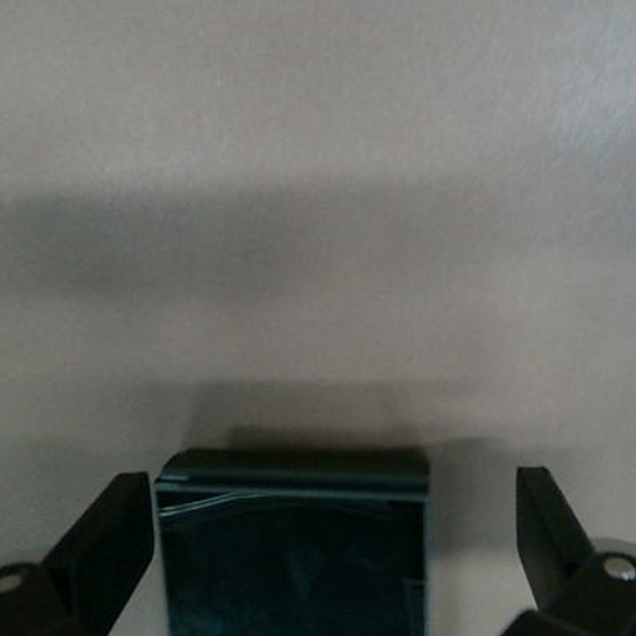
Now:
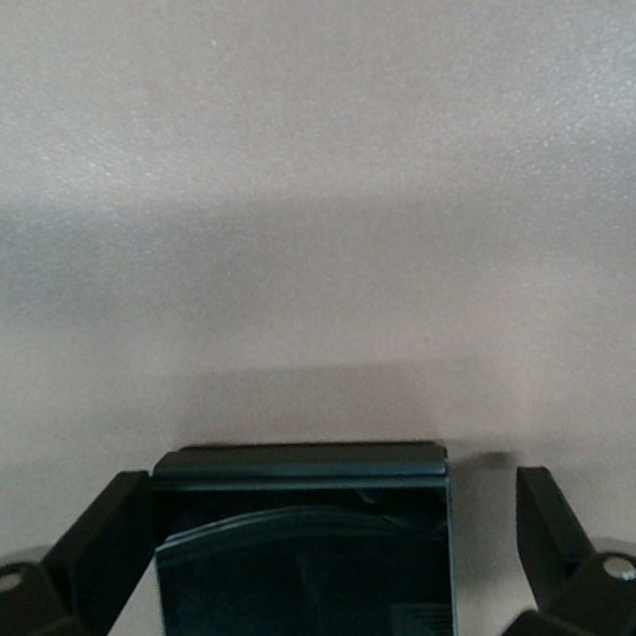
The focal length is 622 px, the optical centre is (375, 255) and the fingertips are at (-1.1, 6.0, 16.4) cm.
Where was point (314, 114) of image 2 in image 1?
[318, 105]
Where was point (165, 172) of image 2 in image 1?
[177, 158]
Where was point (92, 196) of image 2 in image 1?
[108, 178]
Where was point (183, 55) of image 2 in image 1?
[190, 46]
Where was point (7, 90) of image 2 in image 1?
[20, 74]
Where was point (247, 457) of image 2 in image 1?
[248, 461]
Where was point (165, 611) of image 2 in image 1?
[169, 595]
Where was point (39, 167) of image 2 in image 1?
[58, 149]
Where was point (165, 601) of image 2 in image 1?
[170, 586]
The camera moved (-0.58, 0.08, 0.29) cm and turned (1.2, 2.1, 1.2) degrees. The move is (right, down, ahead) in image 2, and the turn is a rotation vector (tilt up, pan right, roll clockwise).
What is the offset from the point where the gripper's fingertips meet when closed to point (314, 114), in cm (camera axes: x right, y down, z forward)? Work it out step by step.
Match in image 1: (318, 105)
Lens distortion: small
Corrected for the turn = (318, 105) rotated by (-1.2, -2.1, -1.2) degrees = (292, 120)
Shift in x = 292 - 314 = -22 px
Pixels from centre = 292 - 375 = -83 px
Depth = (focal length × move right - pixels from centre × move ahead) / shift = (622 × (-0.58) - (-83) × 0.29) / (-22) = (-360.76 - (-24.07)) / (-22) = -336.69 / (-22) = 15.3 cm
Right of the camera = (x - centre x) × depth / focal length = (314 - 375) × 15.3 / 622 = -1.5 cm
Down from the camera = (y - centre y) × depth / focal length = (114 - 255) × 15.3 / 622 = -3.5 cm
Offset = (right, down, depth) - fingertips = (-1.5, -3.5, 15.3) - (-1.1, 6.0, 16.4) = (-0.4, -9.5, -1.1) cm
Between the fingers? no
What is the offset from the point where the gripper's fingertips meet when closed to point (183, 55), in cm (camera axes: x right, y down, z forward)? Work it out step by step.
Match in image 1: (190, 46)
Lens distortion: small
Corrected for the turn = (190, 46) rotated by (-1.2, -2.1, -1.2) degrees = (162, 62)
Shift in x = 162 - 183 = -21 px
Pixels from centre = 162 - 375 = -213 px
Depth = (focal length × move right - pixels from centre × move ahead) / shift = (622 × (-0.58) - (-213) × 0.29) / (-21) = (-360.76 - (-61.77)) / (-21) = -298.99 / (-21) = 14.2 cm
Right of the camera = (x - centre x) × depth / focal length = (183 - 375) × 14.2 / 622 = -4.4 cm
Down from the camera = (y - centre y) × depth / focal length = (55 - 255) × 14.2 / 622 = -4.6 cm
Offset = (right, down, depth) - fingertips = (-4.4, -4.6, 14.2) - (-1.1, 6.0, 16.4) = (-3.3, -10.6, -2.2) cm
Between the fingers? no
